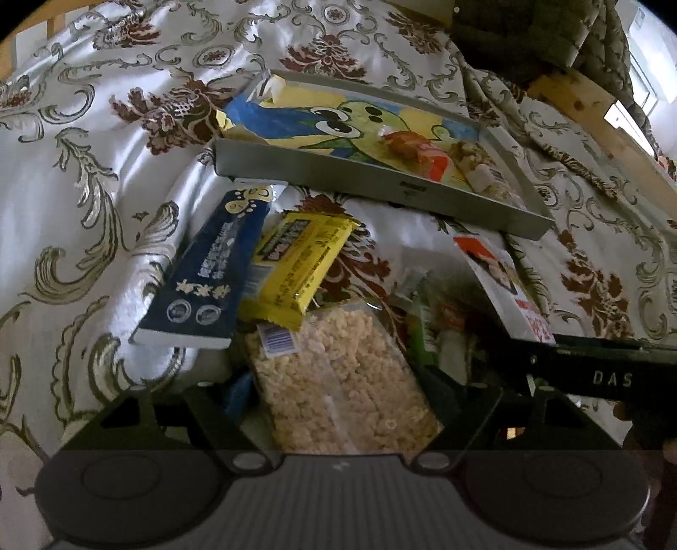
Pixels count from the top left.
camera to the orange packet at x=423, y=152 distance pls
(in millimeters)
270 mm
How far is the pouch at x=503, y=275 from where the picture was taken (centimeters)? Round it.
21 cm
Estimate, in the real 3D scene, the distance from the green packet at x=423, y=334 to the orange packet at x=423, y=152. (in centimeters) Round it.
17 cm
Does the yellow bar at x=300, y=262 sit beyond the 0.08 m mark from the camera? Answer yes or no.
Yes
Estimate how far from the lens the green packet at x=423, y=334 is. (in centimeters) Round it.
21 cm
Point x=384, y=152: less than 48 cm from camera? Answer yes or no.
Yes
